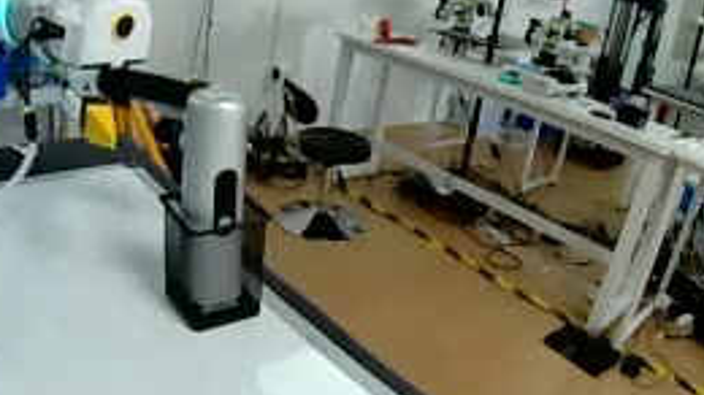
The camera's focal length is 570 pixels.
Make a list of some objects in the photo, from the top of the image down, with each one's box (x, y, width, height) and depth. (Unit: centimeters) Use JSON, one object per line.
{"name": "white desk", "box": [330, 32, 350, 301], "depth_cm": 178.2}
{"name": "black stool", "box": [276, 127, 95, 114], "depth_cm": 213.6}
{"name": "black mesh pen holder", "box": [162, 195, 106, 135], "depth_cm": 43.5}

